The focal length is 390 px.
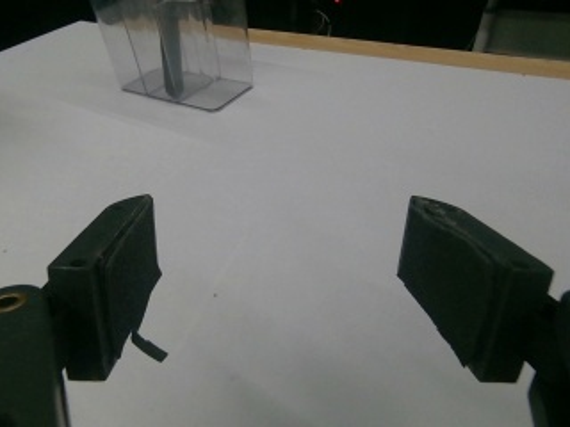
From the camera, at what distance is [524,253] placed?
0.08m

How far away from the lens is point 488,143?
0.26 meters

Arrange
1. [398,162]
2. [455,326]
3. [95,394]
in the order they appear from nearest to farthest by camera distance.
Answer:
[455,326] → [95,394] → [398,162]

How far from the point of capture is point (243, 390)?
14.7 centimetres

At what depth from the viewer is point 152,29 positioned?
0.29 meters

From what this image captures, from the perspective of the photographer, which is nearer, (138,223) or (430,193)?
(138,223)

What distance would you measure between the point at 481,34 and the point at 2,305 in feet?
5.53

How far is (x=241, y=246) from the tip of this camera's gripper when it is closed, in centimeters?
9.4

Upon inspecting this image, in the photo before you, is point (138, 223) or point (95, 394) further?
point (95, 394)

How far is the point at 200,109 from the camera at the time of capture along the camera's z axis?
32.3 centimetres

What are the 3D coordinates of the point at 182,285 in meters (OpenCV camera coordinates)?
(-0.050, 0.035, 0.186)

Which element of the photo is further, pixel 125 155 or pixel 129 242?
pixel 125 155

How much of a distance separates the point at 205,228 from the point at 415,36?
5.351 ft

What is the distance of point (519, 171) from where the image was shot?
0.776 ft

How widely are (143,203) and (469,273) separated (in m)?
0.07

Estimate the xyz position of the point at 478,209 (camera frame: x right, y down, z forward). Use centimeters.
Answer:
(10.2, -0.2, 21.6)

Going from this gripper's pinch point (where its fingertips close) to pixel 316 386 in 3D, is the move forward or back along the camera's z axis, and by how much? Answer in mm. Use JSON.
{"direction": "forward", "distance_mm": 35}

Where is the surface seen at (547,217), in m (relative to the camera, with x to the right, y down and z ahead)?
(0.132, 0.002, 0.208)

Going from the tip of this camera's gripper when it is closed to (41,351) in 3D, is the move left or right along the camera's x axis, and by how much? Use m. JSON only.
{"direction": "left", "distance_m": 0.033}

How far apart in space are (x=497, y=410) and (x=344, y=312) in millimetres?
62

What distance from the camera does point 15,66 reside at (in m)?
0.44

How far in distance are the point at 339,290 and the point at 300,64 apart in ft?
0.89

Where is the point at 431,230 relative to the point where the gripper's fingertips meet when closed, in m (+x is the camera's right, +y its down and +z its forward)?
(0.035, -0.003, -0.022)

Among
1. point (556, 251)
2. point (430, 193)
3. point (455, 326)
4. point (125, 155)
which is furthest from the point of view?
point (125, 155)

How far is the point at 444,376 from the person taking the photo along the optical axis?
149 millimetres

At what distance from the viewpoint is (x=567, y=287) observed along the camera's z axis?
0.18 metres

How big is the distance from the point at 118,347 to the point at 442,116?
0.28m
